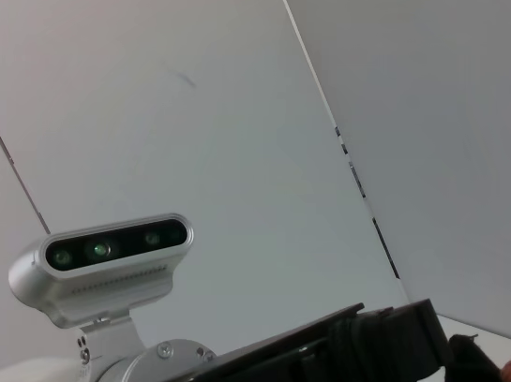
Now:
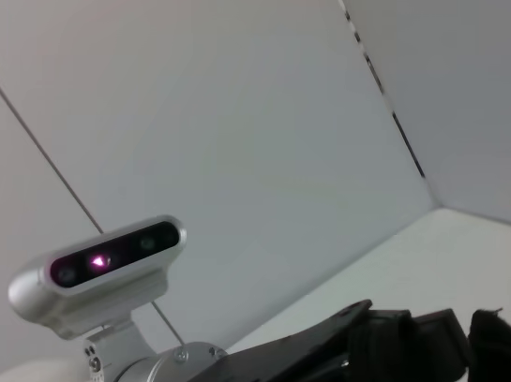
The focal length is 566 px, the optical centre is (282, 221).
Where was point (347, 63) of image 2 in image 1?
[333, 167]
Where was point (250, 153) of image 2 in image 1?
[238, 239]
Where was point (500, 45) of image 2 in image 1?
[466, 160]
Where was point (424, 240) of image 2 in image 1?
hidden
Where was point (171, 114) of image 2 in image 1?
[168, 197]
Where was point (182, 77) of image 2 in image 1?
[182, 165]
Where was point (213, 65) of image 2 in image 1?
[212, 157]
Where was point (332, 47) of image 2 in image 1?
[321, 152]
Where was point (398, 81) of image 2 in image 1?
[379, 187]
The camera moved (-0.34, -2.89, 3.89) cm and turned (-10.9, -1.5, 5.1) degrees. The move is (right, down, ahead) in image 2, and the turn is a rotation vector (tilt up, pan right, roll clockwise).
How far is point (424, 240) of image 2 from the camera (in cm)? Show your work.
Same point in image 1: hidden, so can't triangulate
Estimated depth ≈ 72.8 cm
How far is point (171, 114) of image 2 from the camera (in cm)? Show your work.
Same point in image 1: (168, 197)
Lens distortion: small
Corrected for the turn = (168, 197) rotated by (10.9, 1.5, -5.1) degrees = (174, 97)
Disparity in y = 97 - 114 = -17 px
Pixels from centre = 97 - 221 = -124 px
Depth = (focal length × move down - pixels from centre × move ahead) / disparity = (566 × (-2.89) - (-124) × 3.89) / (-17) = (-1635.74 - (-482.36)) / (-17) = -1153.38 / (-17) = 67.8 cm
